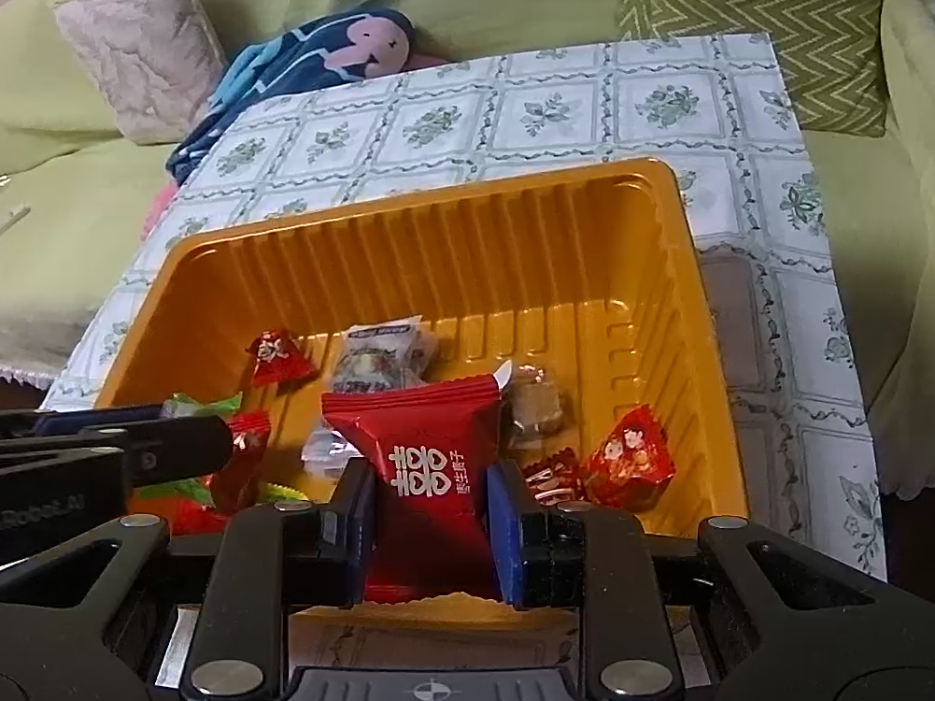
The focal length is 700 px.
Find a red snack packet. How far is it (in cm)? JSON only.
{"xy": [430, 440], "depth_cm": 13.4}
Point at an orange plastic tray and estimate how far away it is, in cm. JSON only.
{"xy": [570, 272], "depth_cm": 34.4}
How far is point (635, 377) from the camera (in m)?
0.311
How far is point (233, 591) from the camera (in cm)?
7.3
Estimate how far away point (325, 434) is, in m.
0.312
